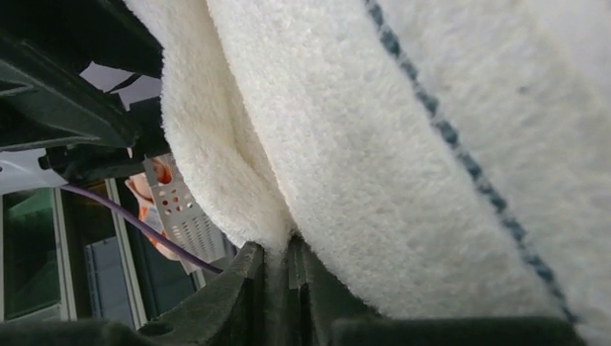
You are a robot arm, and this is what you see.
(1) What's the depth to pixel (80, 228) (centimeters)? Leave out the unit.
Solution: 267.3
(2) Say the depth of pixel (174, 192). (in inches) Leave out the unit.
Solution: 25.3
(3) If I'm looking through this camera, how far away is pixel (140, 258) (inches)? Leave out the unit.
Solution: 95.9
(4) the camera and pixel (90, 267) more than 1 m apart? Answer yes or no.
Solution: Yes
